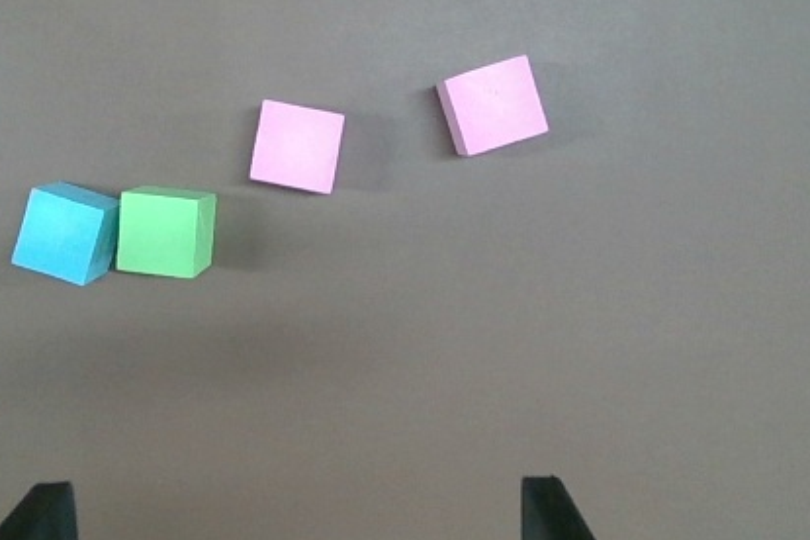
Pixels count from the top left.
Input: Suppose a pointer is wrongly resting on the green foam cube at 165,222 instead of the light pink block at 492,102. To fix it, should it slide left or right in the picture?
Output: right
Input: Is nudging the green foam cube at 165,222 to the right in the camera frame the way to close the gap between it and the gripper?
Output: yes
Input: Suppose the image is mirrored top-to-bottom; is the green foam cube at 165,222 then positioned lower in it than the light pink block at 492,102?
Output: no
